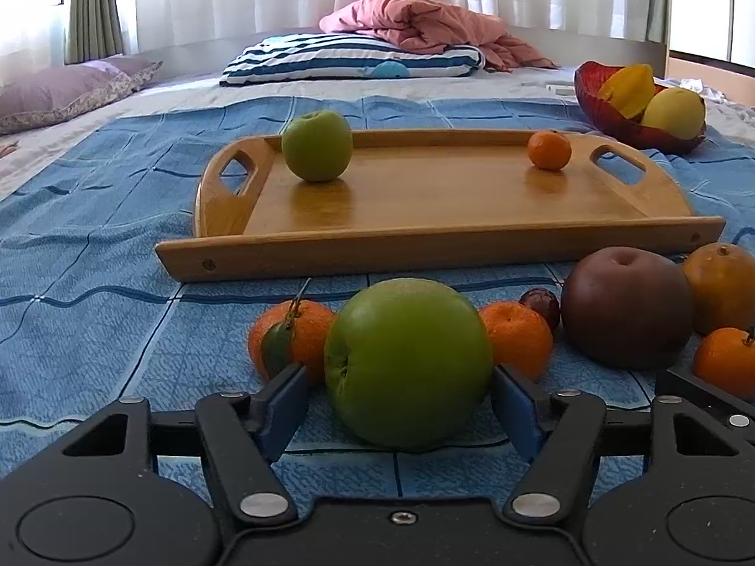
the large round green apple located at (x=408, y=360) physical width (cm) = 5
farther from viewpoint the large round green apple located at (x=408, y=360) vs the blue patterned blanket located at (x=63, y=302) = blue patterned blanket
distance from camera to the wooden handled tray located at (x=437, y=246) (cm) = 26
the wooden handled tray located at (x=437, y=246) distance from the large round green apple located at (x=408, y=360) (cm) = 13
